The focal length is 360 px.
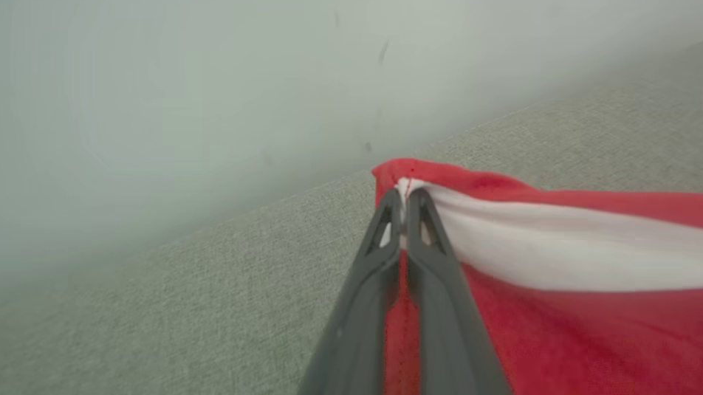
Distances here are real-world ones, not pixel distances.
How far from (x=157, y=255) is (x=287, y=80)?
0.555 feet

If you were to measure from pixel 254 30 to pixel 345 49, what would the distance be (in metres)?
0.070

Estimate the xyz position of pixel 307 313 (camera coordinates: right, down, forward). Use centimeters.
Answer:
(-1.6, 4.3, 13.5)

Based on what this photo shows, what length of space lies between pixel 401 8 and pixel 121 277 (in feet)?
0.844

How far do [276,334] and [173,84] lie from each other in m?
0.210

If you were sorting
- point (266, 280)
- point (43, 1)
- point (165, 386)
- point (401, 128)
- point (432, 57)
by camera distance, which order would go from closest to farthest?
point (165, 386)
point (266, 280)
point (43, 1)
point (432, 57)
point (401, 128)

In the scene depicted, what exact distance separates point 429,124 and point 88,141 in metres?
0.284

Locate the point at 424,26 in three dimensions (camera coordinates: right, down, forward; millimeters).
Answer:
(62, -145, 293)

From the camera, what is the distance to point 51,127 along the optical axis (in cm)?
25.9

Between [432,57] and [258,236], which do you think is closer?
[258,236]

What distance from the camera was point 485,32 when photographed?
314 millimetres

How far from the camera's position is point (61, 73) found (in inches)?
9.46

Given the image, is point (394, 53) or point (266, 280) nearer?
point (266, 280)

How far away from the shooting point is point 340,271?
146mm

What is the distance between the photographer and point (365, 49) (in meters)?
0.292

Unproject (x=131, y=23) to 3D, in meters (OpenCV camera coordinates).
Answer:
(-0.136, -0.109, 0.234)

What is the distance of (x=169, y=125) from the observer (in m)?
0.284

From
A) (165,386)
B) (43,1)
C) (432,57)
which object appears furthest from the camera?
(432,57)

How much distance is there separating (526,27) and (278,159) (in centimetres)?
27.0

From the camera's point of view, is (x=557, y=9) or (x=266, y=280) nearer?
(x=266, y=280)

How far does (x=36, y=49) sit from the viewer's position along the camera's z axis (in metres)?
0.228

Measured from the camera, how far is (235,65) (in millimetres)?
269

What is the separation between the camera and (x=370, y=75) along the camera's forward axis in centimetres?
30.8
